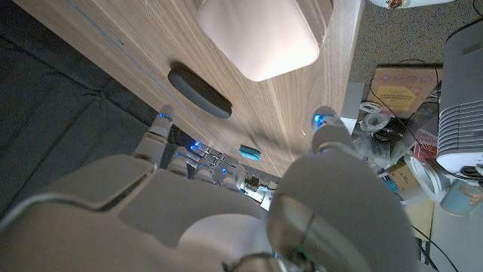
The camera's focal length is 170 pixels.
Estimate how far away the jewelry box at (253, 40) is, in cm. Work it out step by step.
True size ≈ 11.1 cm
Opposite edges: (213, 40), (323, 40)
Apparent size = 323 - 213 = 110 px
Depth = focal length * true size / apparent size = 170 * 11.1 / 110 = 17.2 cm
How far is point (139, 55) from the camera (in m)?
0.39
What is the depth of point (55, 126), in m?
0.59
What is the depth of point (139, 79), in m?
0.52
